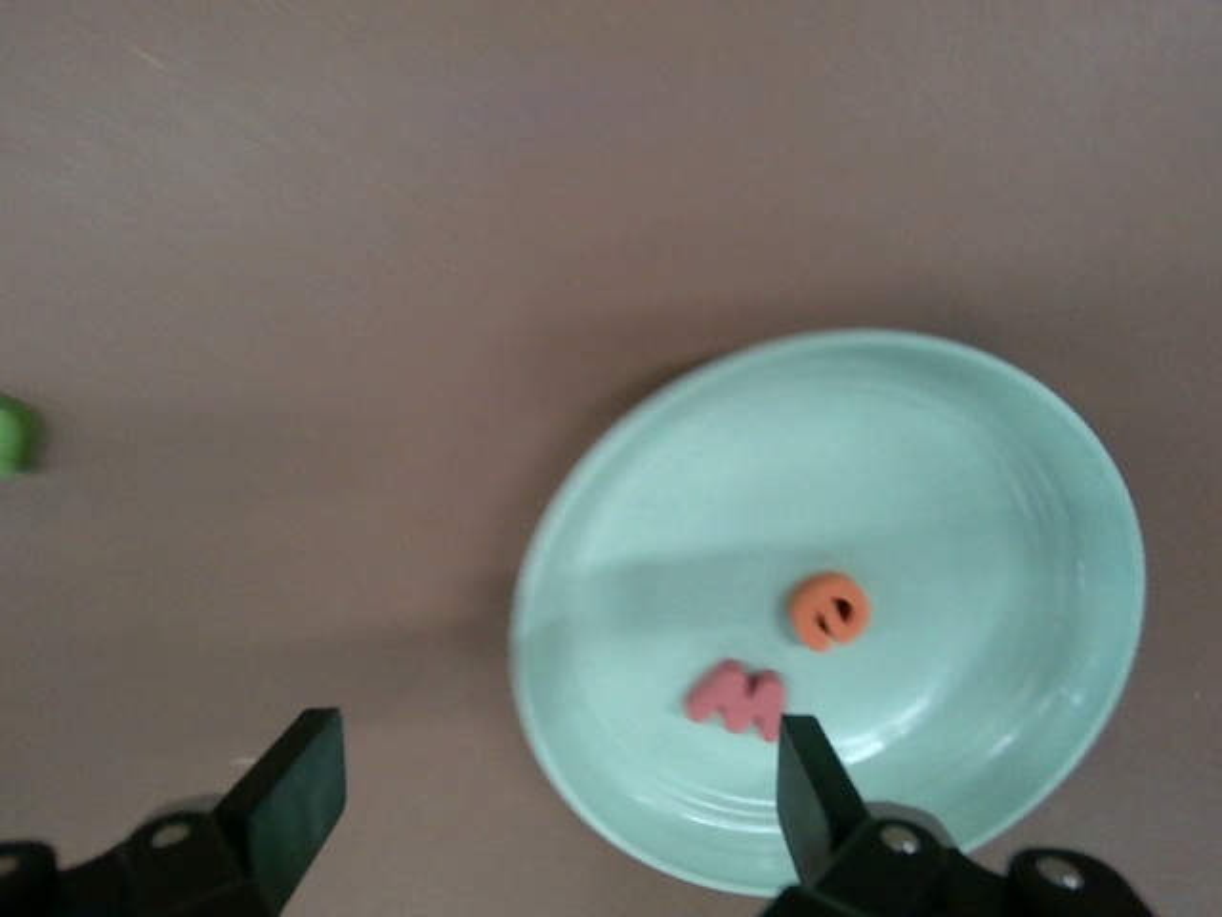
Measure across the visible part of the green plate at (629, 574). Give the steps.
Real size ~ 20.0 cm
Edges: (510, 677), (1140, 537)
Apparent size = sqrt((1140 - 510)**2 + (677 - 537)**2) = 645 px
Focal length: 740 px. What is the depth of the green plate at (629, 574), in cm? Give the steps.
Depth = focal length * real size / apparent size = 740 * 20.0 / 645 = 22.9 cm
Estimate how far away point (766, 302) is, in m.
0.225
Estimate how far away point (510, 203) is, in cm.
21.2
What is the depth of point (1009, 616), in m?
0.252
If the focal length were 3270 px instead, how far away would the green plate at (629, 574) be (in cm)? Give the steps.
Depth = focal length * real size / apparent size = 3270 * 20.0 / 645 = 101.4 cm
